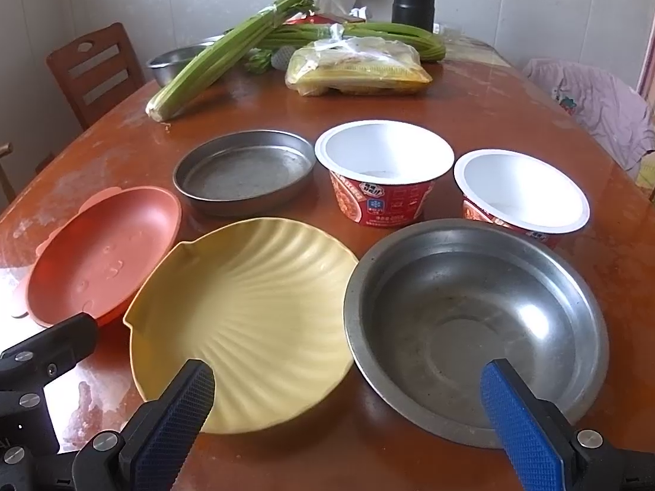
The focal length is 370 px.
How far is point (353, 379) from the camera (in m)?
0.193
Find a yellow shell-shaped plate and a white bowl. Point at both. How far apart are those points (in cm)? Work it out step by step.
Yellow shell-shaped plate: at (249, 300), depth ~ 22.7 cm
White bowl: at (384, 152), depth ~ 32.2 cm
Offset across the image ~ 15.6 cm
Depth offset = 32.2 - 22.7 = 9.5 cm
Straight-line distance = sqrt(offset across the image**2 + depth offset**2) = sqrt(15.6**2 + 9.5**2) = 18.3 cm
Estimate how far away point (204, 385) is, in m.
0.103
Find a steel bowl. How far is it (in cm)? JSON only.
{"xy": [444, 297], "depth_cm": 22.7}
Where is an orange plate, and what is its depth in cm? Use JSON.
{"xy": [98, 260], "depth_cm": 25.2}
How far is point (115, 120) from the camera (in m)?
0.495
